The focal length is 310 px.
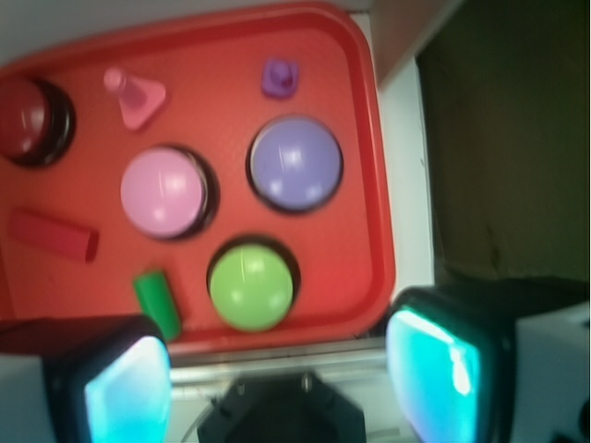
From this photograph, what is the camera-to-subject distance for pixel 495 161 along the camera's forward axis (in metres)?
0.253

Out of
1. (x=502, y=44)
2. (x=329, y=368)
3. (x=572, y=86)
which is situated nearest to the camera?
(x=572, y=86)

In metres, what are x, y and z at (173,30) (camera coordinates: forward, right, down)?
(0.261, -0.096, -0.175)

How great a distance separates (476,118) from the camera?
0.262m

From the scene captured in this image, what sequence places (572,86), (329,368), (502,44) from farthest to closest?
1. (329,368)
2. (502,44)
3. (572,86)

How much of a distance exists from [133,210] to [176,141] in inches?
3.01

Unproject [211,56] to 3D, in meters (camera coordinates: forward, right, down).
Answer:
(0.275, -0.064, -0.156)

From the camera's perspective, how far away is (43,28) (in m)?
0.236

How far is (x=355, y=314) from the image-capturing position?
282 millimetres

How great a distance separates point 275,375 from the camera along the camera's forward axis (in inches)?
10.73

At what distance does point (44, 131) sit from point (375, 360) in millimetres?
366

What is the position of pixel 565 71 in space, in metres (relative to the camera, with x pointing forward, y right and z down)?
(0.172, 0.185, -0.100)

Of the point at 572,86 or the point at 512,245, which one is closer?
the point at 572,86

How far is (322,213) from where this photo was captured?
0.282 meters

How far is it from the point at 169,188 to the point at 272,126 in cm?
9.8

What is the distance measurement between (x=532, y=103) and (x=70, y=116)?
15.23 inches

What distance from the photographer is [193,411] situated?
29.1cm

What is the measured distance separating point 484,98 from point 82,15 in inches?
13.79

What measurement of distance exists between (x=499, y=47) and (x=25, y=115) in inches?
15.71

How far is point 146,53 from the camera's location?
0.273 metres

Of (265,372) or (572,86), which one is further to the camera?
(265,372)

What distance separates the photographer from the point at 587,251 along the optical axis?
0.184m
